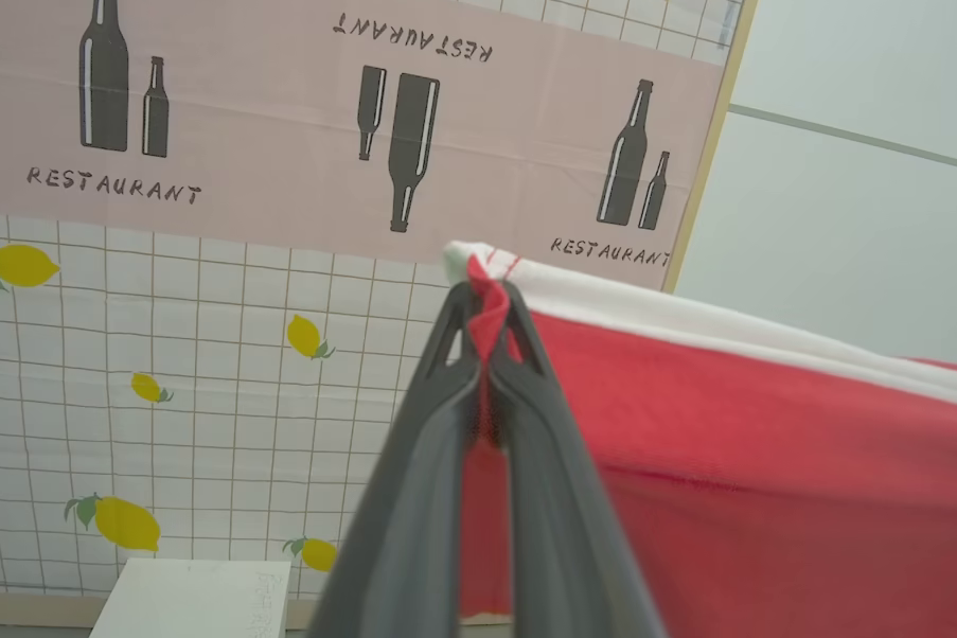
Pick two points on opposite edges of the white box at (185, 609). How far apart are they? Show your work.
Real span ~ 22.4 cm
Edges: (103, 609), (286, 609)
Span in pixels = 286 - 103 = 183 px
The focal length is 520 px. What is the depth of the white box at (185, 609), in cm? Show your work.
Distance from the camera = focal length * real span / span in pixels = 520 * 22.4 / 183 = 63.7 cm
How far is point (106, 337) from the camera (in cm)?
59.2
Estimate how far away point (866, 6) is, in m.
0.88
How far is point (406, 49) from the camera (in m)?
0.56
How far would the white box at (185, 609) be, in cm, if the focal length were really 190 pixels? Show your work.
Distance from the camera = focal length * real span / span in pixels = 190 * 22.4 / 183 = 23.3 cm
